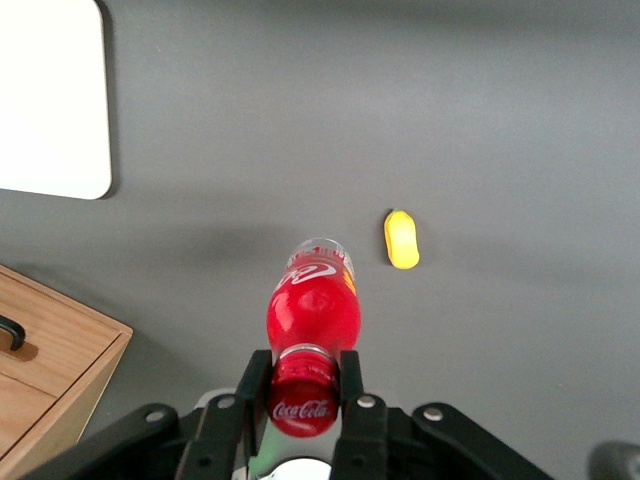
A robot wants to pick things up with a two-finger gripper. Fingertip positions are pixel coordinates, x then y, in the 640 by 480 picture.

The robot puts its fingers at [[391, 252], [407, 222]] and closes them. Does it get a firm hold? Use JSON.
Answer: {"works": false, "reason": "too_narrow"}

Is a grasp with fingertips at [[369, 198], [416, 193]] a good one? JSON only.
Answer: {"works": false, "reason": "misses"}

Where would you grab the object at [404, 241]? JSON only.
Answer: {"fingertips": [[379, 239], [419, 234]]}

